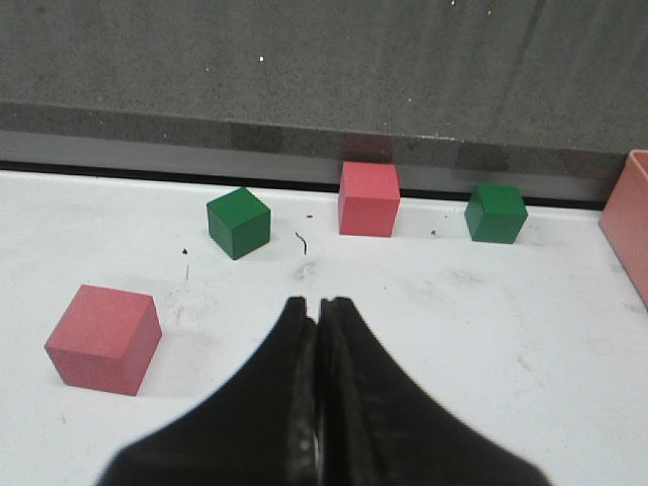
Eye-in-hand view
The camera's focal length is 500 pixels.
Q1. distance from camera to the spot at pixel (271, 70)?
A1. 62.3cm

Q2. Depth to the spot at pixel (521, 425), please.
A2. 41.8cm

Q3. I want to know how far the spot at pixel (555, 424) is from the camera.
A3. 42.1cm

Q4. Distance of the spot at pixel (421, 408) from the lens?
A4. 7.3cm

